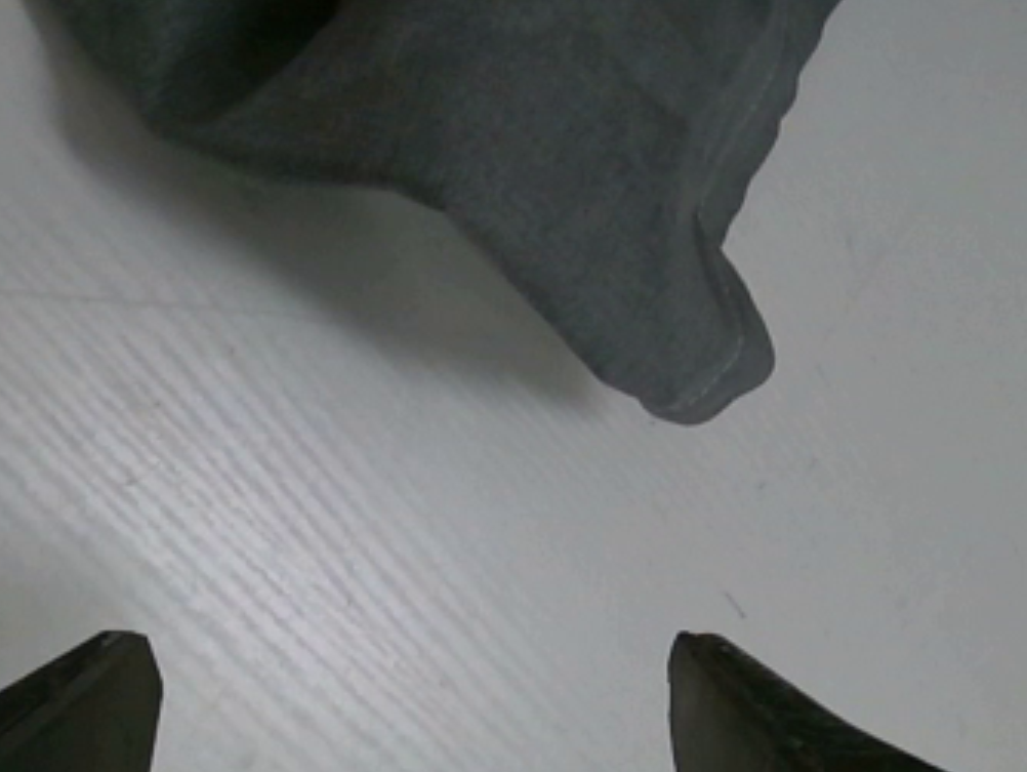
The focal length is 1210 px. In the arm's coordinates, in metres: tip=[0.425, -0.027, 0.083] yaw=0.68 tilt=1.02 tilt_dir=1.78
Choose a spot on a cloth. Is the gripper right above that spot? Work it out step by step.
Cloth: pixel (527, 1)
Spot straight below the gripper: (186, 613)
Gap right in the image: about 0.038 m
Gap up in the image: about 0.096 m
Image right, in the arm's axes = (cos(yaw), sin(yaw)) = (cos(0.68), sin(0.68)) = (0.778, 0.629)
Image up, in the arm's axes = (-sin(yaw), cos(yaw)) = (-0.629, 0.778)
Move = gap right * image right + gap up * image up = 0.038 * (0.778, 0.629) + 0.096 * (-0.629, 0.778) = (-0.031, 0.099) m
New position = tip + move = (0.425, -0.027) + (-0.031, 0.099) = (0.394, 0.072) m
Distance to move = sqrt((-0.031)^2 + 0.099^2) = 0.104 m
Lined up (within 0.02 m)? 0.104 >= 0.02, so no
